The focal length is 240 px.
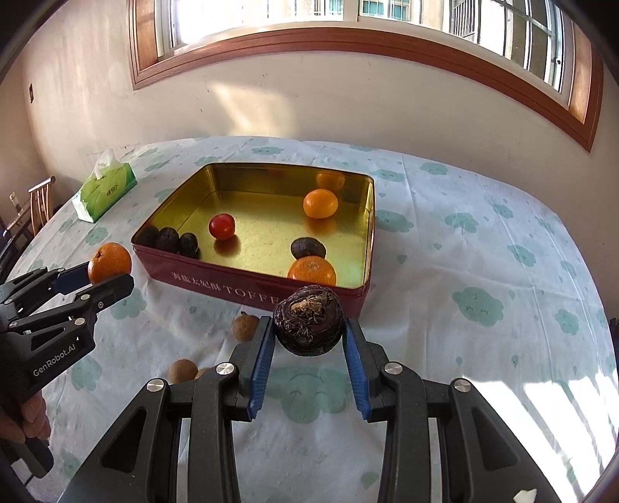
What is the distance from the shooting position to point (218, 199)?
0.323 m

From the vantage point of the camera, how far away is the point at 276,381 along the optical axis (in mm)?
162

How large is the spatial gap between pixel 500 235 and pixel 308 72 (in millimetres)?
546

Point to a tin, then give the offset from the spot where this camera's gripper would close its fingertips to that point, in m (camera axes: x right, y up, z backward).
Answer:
(271, 219), offset (-0.047, 0.090, -0.159)

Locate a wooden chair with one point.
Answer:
[33,209]

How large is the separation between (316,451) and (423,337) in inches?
5.01

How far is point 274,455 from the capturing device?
12.3cm

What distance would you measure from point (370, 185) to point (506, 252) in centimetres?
22.6

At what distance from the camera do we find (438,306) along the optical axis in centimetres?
20.2

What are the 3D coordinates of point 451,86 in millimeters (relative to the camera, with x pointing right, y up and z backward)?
(335, 411, -365)

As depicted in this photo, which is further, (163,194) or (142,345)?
(163,194)

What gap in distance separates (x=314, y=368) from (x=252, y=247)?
0.145 metres

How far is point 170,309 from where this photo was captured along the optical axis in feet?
0.658

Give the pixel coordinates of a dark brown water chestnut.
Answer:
[308, 320]

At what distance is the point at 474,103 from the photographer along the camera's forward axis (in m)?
0.368

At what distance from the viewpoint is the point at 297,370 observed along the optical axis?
16.9 centimetres

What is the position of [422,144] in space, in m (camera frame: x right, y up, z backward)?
(0.290, 0.300, -0.499)

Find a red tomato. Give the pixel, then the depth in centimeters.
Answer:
(221, 226), 24.8 centimeters

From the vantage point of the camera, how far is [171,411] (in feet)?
0.202

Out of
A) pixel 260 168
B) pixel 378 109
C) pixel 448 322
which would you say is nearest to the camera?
pixel 448 322

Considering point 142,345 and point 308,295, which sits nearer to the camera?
point 308,295
